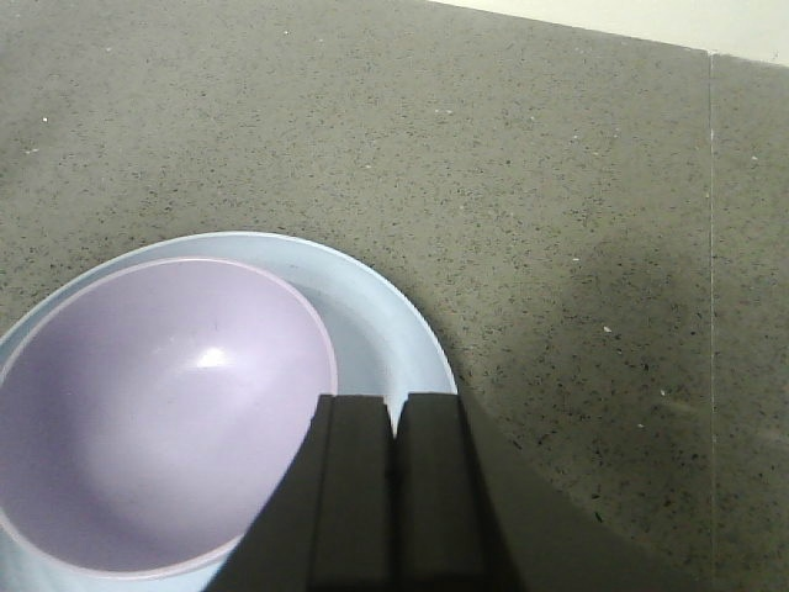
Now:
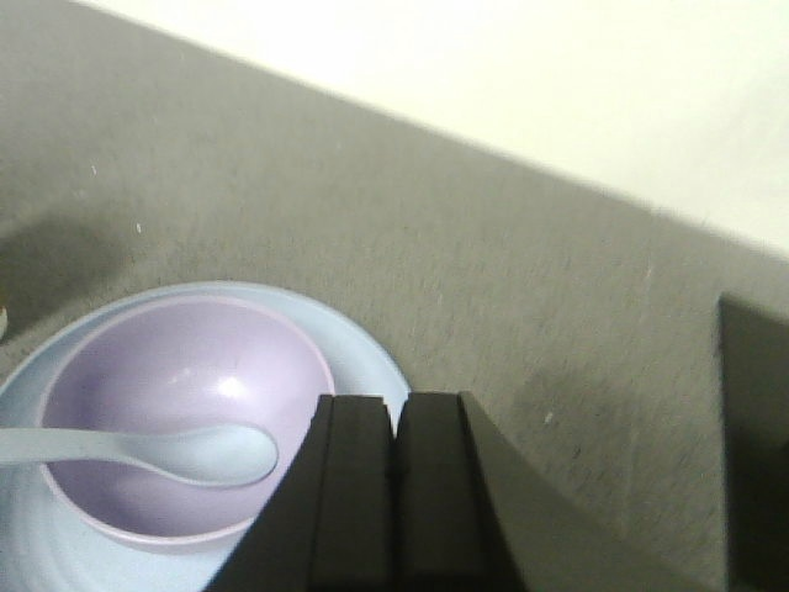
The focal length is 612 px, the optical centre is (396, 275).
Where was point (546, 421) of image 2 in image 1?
[605, 333]
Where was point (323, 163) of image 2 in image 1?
[306, 66]
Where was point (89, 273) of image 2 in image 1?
[53, 242]
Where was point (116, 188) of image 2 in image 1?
[72, 137]
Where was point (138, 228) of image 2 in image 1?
[104, 182]
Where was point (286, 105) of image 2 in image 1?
[255, 4]
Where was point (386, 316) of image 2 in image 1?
[399, 239]
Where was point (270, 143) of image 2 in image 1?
[242, 53]
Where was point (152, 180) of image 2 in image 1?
[111, 121]
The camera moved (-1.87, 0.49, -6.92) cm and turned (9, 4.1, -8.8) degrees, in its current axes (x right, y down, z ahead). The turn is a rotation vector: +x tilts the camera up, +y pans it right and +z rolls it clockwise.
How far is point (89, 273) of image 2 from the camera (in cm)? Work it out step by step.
Same point in image 1: (53, 242)
Lens distortion: small
Corrected for the turn = (53, 242) rotated by (-9, -4.1, 8.8) degrees = (-4, 281)
Parallax in x = -4 - 89 = -93 px
Pixels from centre = -4 - 396 = -400 px
Depth = (focal length × move right - pixels from centre × move ahead) / parallax = (612 × (-1.87) - (-400) × (-6.92)) / (-93) = (-1144.44 - 2768) / (-93) = -3912.44 / (-93) = 42.1 cm
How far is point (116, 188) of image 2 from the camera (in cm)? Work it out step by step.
Same point in image 1: (72, 137)
Lens distortion: small
Corrected for the turn = (72, 137) rotated by (-9, -4.1, 8.8) degrees = (43, 180)
Parallax in x = 43 - 116 = -73 px
Pixels from centre = 43 - 396 = -353 px
Depth = (focal length × move right - pixels from centre × move ahead) / parallax = (612 × (-1.87) - (-353) × (-6.92)) / (-73) = (-1144.44 - 2442.76) / (-73) = -3587.2 / (-73) = 49.1 cm
